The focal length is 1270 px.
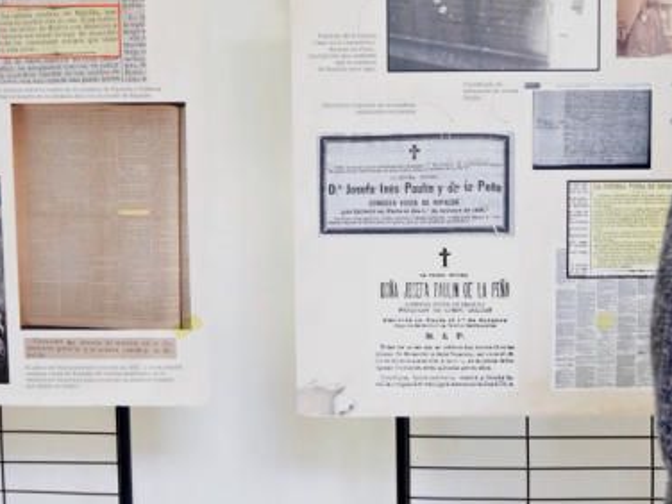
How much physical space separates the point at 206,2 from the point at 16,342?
0.69m

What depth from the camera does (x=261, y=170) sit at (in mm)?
2273

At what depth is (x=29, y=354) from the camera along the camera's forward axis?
1.94 m

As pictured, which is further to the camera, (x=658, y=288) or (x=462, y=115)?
(x=462, y=115)

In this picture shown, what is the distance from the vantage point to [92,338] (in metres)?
1.92

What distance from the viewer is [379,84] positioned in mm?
1815

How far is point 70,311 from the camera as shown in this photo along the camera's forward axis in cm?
193

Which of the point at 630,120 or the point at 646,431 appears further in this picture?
the point at 646,431

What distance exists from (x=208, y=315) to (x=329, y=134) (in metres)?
0.62

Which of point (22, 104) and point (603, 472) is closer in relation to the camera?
point (22, 104)

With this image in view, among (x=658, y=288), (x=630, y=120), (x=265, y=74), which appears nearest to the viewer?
(x=658, y=288)

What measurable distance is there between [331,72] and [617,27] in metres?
0.41

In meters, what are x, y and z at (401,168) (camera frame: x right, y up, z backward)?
(0.09, 0.12, -1.83)

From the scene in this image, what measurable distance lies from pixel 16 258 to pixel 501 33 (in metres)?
0.79

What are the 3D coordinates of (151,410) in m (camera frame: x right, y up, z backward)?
(-0.34, -0.29, -2.36)

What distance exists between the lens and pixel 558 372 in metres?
1.85

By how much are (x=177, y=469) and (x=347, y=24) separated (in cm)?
97

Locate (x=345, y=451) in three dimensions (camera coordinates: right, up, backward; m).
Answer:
(0.02, -0.36, -2.33)

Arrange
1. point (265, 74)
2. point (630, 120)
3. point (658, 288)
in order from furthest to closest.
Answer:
point (265, 74) > point (630, 120) > point (658, 288)

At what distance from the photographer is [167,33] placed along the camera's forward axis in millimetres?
1849

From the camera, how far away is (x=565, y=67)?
1792mm

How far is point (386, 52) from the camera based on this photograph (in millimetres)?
1807

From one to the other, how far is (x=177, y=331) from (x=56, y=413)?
0.56 metres
